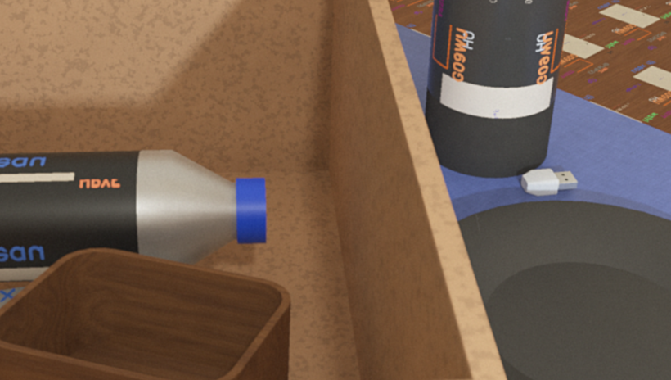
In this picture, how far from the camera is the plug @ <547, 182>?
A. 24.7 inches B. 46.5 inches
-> A. 24.7 inches
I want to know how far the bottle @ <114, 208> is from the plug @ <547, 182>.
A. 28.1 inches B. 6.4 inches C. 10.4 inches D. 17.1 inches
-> C. 10.4 inches
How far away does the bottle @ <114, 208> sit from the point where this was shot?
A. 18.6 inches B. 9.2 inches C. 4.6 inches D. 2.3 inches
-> A. 18.6 inches
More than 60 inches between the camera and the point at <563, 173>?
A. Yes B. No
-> B. No
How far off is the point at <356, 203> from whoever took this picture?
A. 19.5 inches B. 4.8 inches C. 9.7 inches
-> A. 19.5 inches
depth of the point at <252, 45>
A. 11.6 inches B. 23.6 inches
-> B. 23.6 inches
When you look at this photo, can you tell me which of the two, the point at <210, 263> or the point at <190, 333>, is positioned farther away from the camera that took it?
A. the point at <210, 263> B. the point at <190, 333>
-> A. the point at <210, 263>
